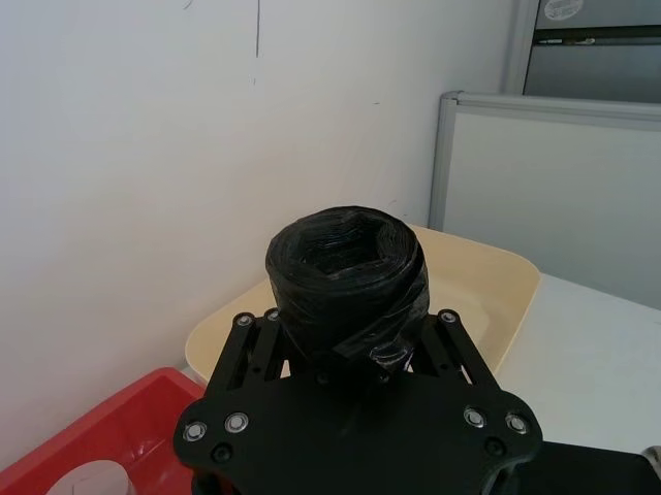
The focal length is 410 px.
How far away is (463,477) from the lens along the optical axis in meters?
0.09

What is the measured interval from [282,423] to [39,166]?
28.0cm

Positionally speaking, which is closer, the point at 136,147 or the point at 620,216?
the point at 136,147

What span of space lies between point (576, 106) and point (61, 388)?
726mm

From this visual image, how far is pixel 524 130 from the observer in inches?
25.68

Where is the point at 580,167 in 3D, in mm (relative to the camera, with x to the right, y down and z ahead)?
(391, -126, 626)

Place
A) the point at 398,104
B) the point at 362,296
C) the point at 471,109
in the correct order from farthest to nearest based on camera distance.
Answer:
the point at 471,109 → the point at 398,104 → the point at 362,296

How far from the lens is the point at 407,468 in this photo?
0.296 feet

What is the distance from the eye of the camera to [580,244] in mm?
669

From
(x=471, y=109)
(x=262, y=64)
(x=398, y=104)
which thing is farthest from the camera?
(x=471, y=109)

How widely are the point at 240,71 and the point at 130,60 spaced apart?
4.05 inches

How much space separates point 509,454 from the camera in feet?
0.30

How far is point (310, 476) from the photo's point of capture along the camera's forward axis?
3.52 inches

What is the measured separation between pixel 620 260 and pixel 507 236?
174 millimetres

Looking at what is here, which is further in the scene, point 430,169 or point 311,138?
point 430,169

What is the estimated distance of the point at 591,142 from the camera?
0.60 m

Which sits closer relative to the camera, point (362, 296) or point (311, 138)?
point (362, 296)

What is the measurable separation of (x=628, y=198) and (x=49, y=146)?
0.72 metres

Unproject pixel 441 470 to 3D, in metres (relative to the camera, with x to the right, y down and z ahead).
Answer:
(0.025, 0.049, 0.090)

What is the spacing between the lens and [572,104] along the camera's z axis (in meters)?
0.60

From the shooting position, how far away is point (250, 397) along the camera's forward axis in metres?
0.11

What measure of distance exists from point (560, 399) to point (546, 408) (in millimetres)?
22

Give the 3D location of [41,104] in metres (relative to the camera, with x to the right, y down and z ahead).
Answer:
(-0.193, -0.097, 0.270)
